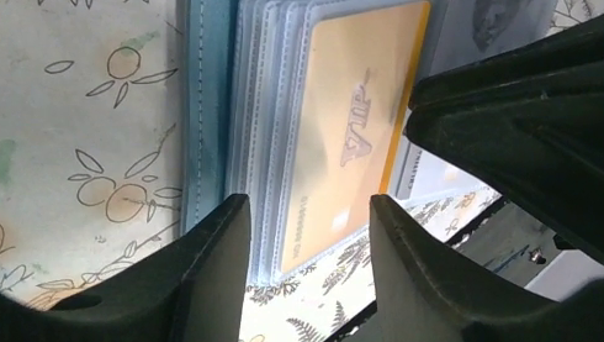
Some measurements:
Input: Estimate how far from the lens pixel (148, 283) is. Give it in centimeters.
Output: 8.4 cm
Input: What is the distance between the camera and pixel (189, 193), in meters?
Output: 0.154 m
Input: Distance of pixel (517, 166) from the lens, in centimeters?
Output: 16.6 cm
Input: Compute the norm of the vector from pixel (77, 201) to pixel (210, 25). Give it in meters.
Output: 0.058 m
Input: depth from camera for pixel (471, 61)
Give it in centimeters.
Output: 19.1 cm
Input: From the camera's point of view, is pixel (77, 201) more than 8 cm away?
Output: yes
